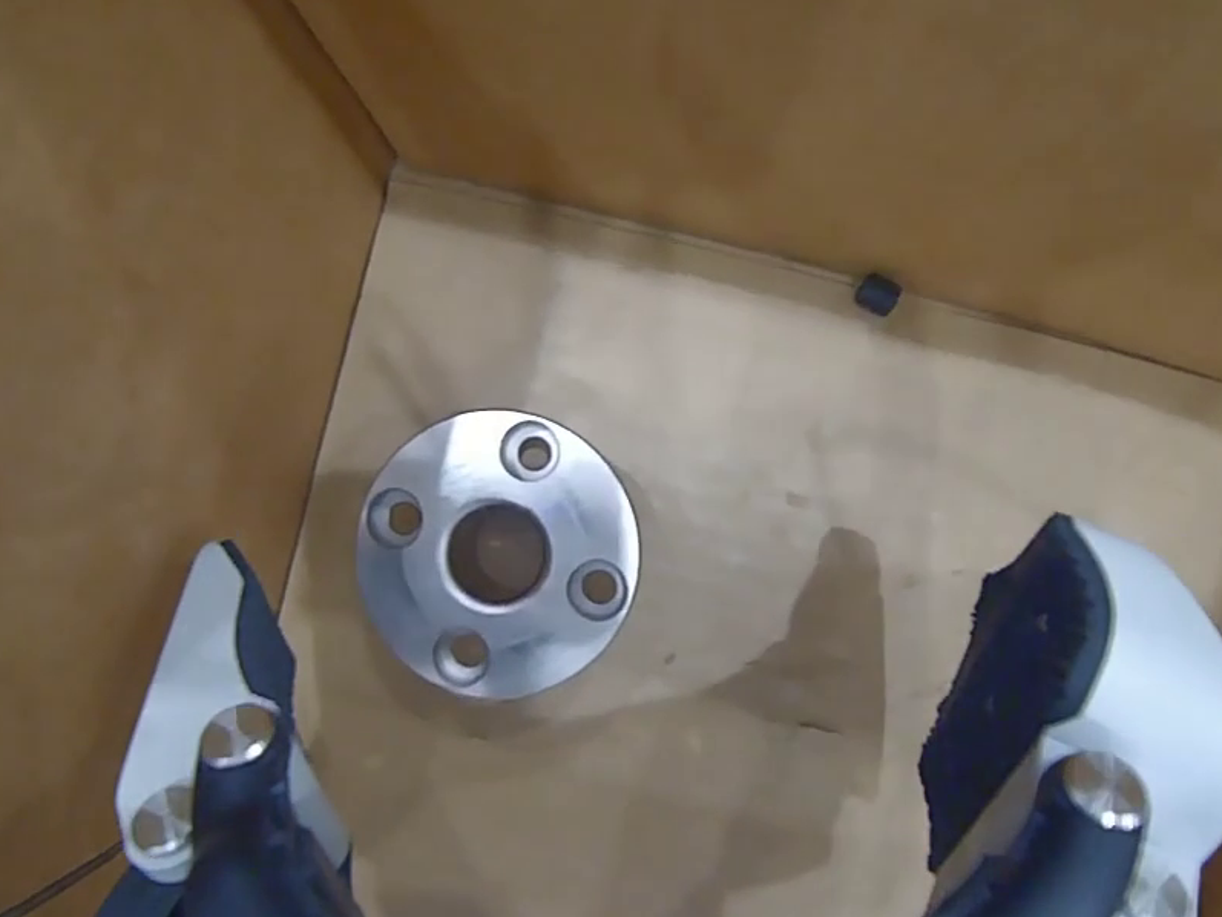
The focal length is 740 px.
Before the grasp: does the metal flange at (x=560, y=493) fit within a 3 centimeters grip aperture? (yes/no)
no

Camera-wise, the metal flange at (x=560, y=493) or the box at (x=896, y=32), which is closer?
box

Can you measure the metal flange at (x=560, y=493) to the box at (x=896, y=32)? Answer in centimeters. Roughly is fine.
10

